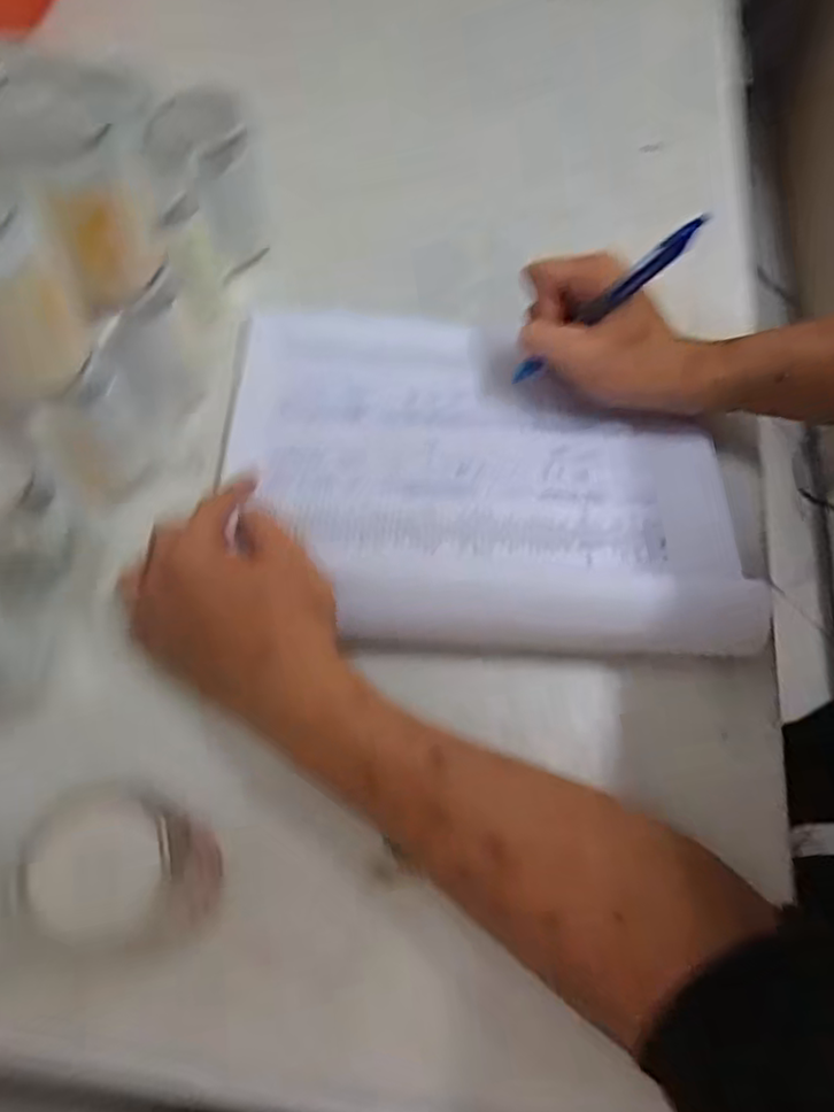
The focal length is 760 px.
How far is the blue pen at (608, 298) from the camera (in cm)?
43.0
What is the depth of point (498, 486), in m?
0.43
